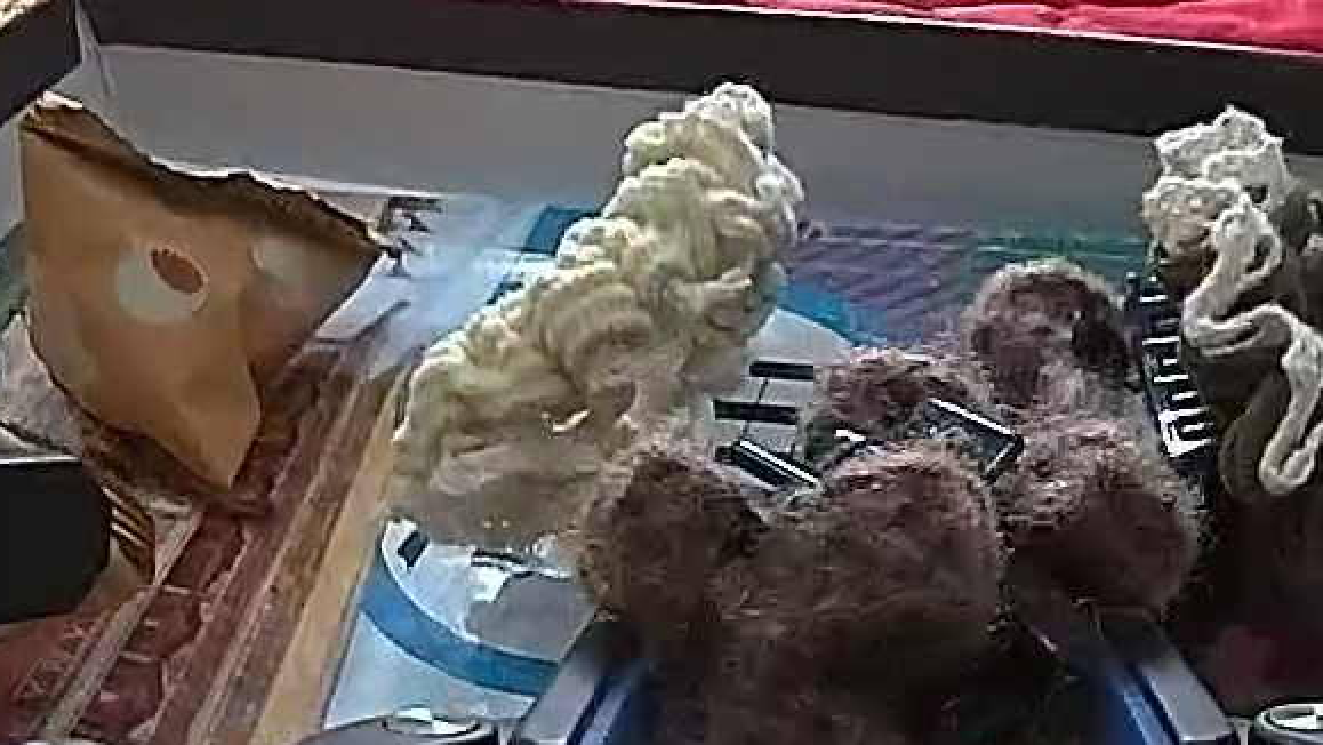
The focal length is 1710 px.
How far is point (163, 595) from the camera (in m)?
0.211
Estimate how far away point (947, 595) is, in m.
0.121
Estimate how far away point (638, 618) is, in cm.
12.3
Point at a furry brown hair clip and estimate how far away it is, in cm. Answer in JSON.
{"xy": [816, 613], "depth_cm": 12.1}
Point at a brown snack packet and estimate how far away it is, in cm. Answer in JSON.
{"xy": [170, 284], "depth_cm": 21.8}
